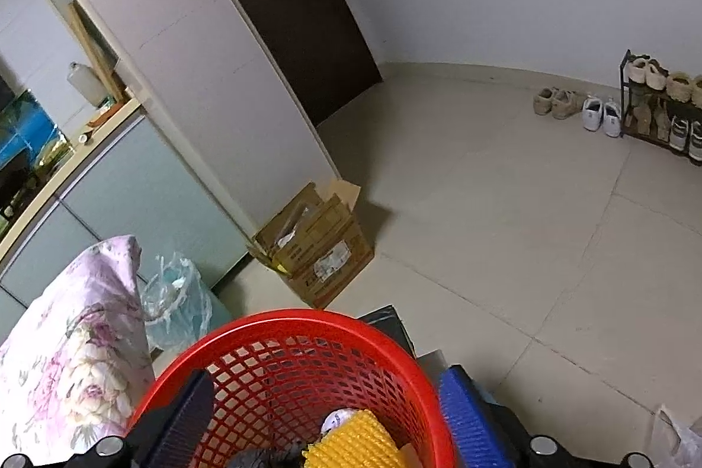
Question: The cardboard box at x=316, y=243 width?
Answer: 28.2 centimetres

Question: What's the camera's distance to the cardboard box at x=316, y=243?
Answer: 99.9 centimetres

